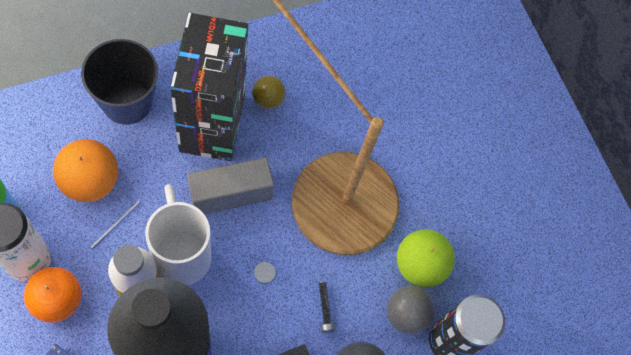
Looking through the camera, the box at (210, 85) is about eighty-eight centimetres away.
The image puts the bolt at (325, 310) at a depth of ninety-eight centimetres.
The distance between the lens and the point at (195, 244) is one hundred centimetres.
The point at (215, 342) appears at a camera distance of ninety-seven centimetres.
In the real scene, the bottle at (159, 320) and the bolt at (325, 310) are separated by thirty-five centimetres, point to point.
From where the picture was taken, the point at (251, 101) is about one hundred eight centimetres away.
The scene depth at the bottle at (159, 320) is sixty-six centimetres.
